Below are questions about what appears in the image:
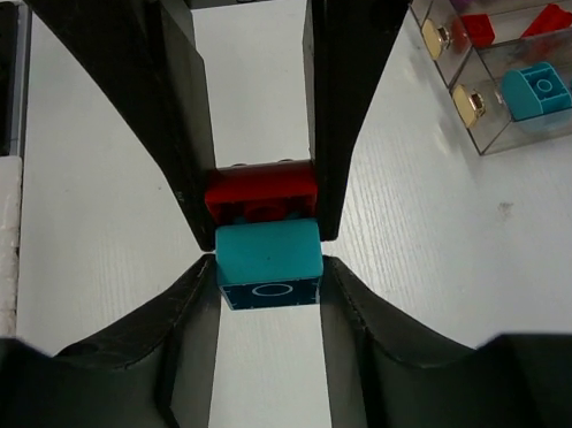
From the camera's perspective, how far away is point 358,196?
418mm

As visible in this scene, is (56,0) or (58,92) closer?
(56,0)

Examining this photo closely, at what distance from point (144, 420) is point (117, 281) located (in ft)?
1.138

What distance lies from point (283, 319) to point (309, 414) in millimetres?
75

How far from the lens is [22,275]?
1.265ft

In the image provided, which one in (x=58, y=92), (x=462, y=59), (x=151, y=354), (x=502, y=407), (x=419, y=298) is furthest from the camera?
(x=58, y=92)

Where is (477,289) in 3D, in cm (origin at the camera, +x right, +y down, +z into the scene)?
(16.1, 6.3, 38.9)

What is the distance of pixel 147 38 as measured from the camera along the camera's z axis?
0.294ft

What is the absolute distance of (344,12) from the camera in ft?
0.288

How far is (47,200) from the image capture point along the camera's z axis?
411mm

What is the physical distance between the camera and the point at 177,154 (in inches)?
4.53

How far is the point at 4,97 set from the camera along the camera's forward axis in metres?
0.446

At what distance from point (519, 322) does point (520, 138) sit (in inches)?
6.45

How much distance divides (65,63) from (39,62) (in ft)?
0.092

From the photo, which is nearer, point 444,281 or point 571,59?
point 444,281

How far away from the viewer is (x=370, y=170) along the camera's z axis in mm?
427

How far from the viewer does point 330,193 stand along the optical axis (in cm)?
13.1

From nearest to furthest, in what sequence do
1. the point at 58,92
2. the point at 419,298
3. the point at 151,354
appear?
the point at 151,354
the point at 419,298
the point at 58,92

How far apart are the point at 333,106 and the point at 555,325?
36.3cm

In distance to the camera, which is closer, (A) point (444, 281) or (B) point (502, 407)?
(B) point (502, 407)

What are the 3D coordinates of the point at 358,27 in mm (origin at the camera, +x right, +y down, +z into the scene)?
(15, -38, 91)

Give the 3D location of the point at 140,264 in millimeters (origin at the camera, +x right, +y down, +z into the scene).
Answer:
(-126, 43, 391)

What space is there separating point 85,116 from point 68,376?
45.3 centimetres
